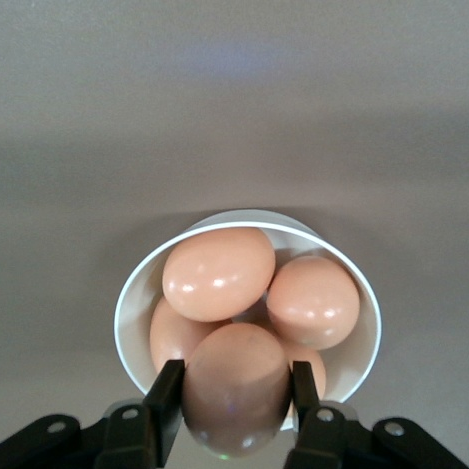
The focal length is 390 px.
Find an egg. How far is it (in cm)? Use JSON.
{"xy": [234, 385], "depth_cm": 13.3}
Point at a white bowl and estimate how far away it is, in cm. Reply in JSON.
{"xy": [139, 318], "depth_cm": 18.5}
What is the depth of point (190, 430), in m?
0.135
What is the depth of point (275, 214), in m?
0.189
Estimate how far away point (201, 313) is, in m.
0.163
